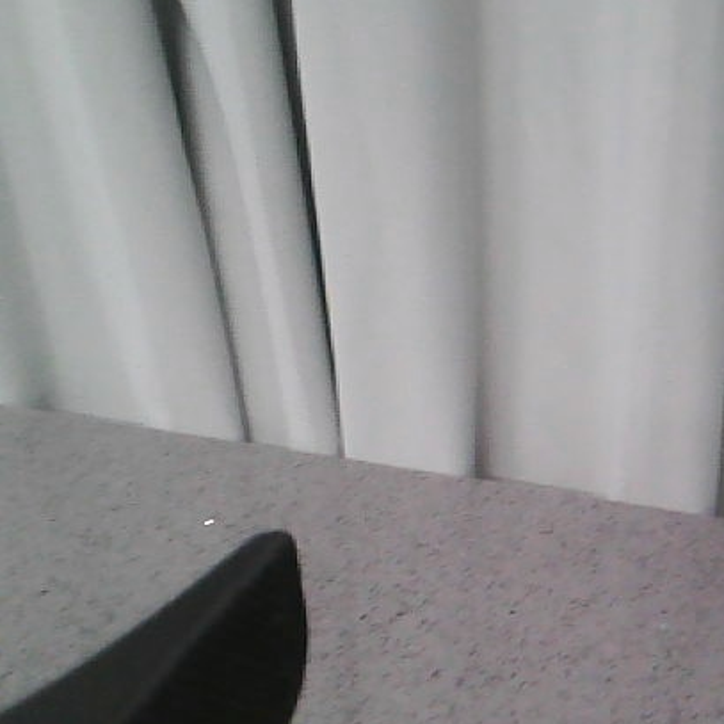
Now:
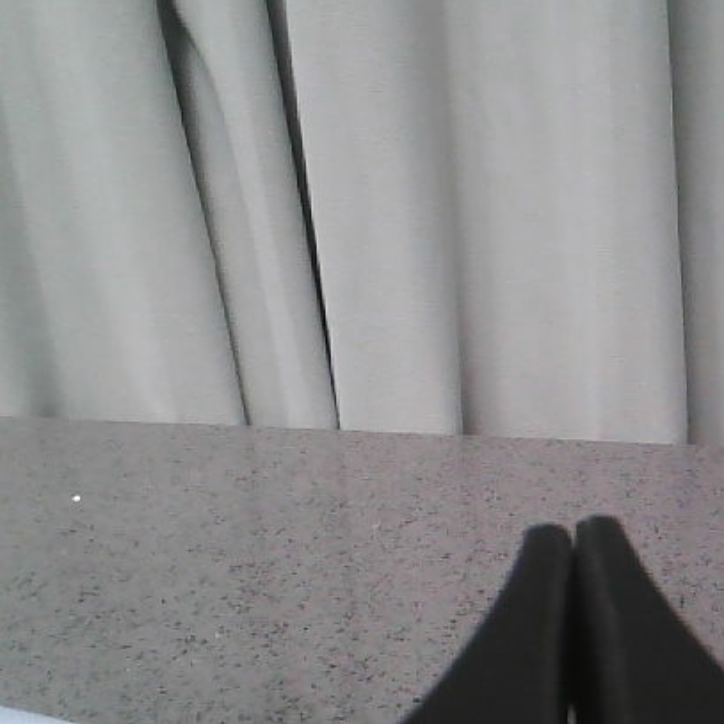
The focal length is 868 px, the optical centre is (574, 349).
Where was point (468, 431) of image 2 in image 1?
[480, 472]
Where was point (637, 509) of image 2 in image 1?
[649, 617]
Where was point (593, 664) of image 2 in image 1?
on the gripper
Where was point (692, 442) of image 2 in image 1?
[721, 514]
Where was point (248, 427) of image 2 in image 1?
[246, 445]
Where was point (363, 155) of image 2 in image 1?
[376, 178]
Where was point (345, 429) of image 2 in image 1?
[349, 457]
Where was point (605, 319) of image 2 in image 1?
[636, 380]
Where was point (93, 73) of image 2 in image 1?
[75, 59]
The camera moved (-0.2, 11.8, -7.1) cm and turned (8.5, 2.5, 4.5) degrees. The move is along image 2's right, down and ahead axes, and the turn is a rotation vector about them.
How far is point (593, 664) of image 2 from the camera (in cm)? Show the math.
Match in image 1: it moves with the camera, so can't triangulate
Depth ≈ 8.4 cm
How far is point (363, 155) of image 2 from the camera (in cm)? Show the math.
Match in image 1: (376, 178)
Lens distortion: small
Without the rotation = (376, 178) rotated by (-8.5, -2.5, -4.5) degrees = (332, 325)
Parallax in y = 325 - 155 = 170 px
Pixels from centre = 325 - 349 = -24 px
Depth = (focal length × move down - pixels from centre × move ahead) / parallax = (868 × 11.8 - (-24) × (-7.1)) / 170 = (10242.4 - 170.4) / 170 = 10072 / 170 = 59.2 cm
